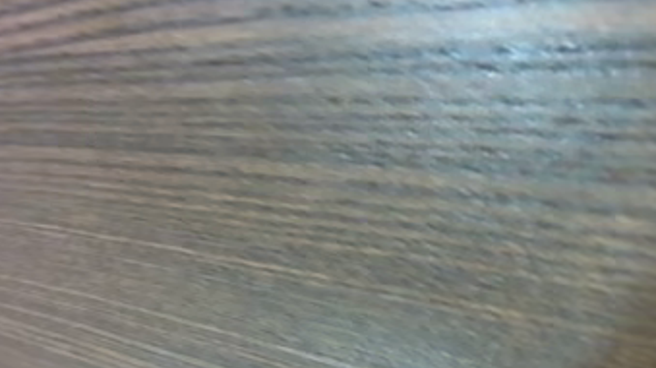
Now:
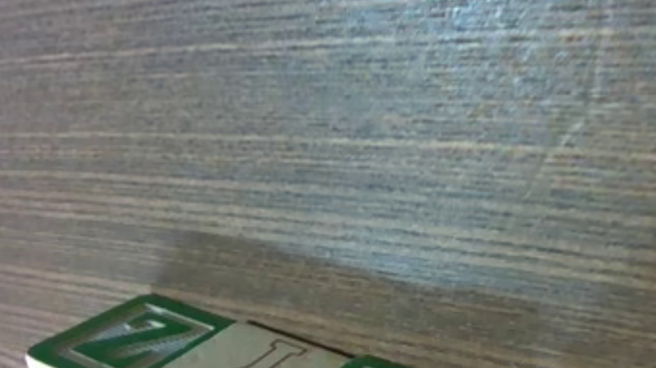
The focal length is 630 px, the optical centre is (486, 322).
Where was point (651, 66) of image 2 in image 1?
[557, 351]
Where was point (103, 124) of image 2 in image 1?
[89, 288]
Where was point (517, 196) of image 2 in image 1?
out of view
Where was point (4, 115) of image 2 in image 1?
[10, 262]
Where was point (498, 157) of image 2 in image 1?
out of view
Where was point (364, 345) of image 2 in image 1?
out of view
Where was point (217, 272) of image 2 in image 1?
out of view
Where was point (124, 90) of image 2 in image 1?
[105, 265]
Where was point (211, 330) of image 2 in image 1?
out of view
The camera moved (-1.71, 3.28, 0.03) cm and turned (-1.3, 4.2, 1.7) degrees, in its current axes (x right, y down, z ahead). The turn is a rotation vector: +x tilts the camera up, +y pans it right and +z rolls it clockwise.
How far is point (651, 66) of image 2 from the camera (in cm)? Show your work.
In image 1: (557, 351)
Lens distortion: small
With the camera's turn undone = (557, 351) rotated by (1.3, -4.2, -1.7) degrees = (511, 335)
Parallax in y = 335 - 66 = 269 px
Pixels from centre = 335 - 322 = 13 px
Depth = (focal length × move down - pixels from centre × move ahead) / parallax = (630 × 3.28 - 13 × 0.03) / 269 = (2066.4 - 0.39) / 269 = 2066.01 / 269 = 7.7 cm
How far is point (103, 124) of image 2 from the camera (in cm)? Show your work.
In image 1: (89, 288)
Lens distortion: small
With the camera's turn undone = (89, 288) rotated by (1.3, -4.2, -1.7) degrees = (20, 285)
Parallax in y = 285 - 124 = 161 px
Pixels from centre = 285 - 322 = -37 px
Depth = (focal length × move down - pixels from centre × move ahead) / parallax = (630 × 3.28 - (-37) × 0.03) / 161 = (2066.4 - (-1.11)) / 161 = 2067.51 / 161 = 12.8 cm
